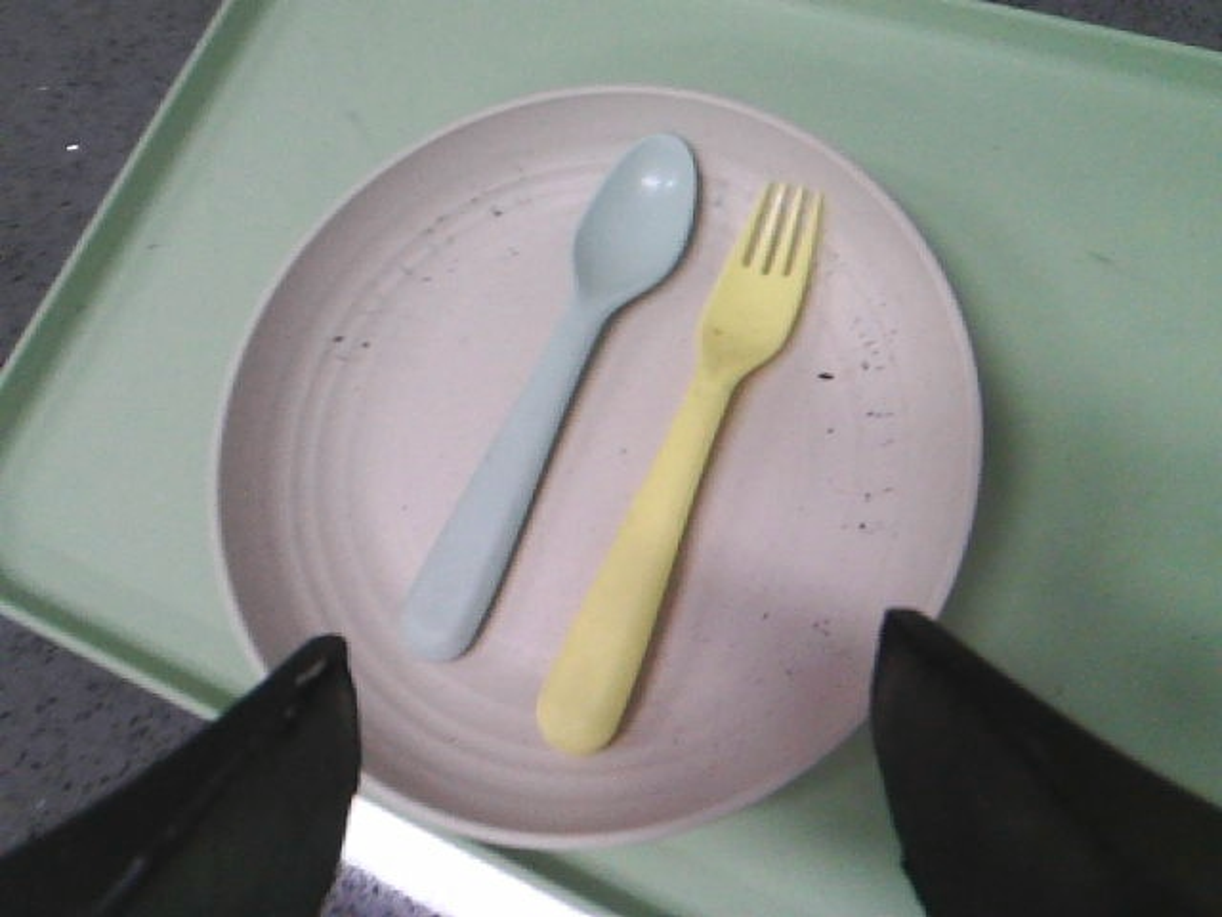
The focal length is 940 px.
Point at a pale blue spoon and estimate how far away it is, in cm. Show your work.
Pixel: (634, 230)
Opposite edges: (410, 646), (682, 142)
Span in pixels = sqrt((682 - 410)^2 + (646 - 142)^2) = 573 px
Actual span: about 16.3 cm
Distance from the camera = focal length * actual span / span in pixels = 940 * 16.3 / 573 = 26.7 cm
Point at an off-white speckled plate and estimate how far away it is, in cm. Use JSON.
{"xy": [401, 333], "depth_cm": 28.9}
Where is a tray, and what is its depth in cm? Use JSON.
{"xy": [1045, 148], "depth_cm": 26.9}
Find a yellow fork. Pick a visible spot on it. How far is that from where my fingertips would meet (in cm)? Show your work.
Where the fingertips would meet: pixel (629, 694), depth: about 11.7 cm
Yellow fork: pixel (757, 297), depth: about 26.5 cm
Forward = object depth - fingertip depth = 26.5 - 11.7 = 14.8 cm
Right of the fingertips: about 4.0 cm
Down from the fingertips: about -7.1 cm
Distance = sqrt(forward^2 + right^2 + down^2) = sqrt(14.8^2 + 4.0^2 + (-7.1)^2) = 16.9 cm
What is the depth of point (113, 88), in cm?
34.4
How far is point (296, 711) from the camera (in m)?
0.093
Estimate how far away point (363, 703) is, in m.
0.246
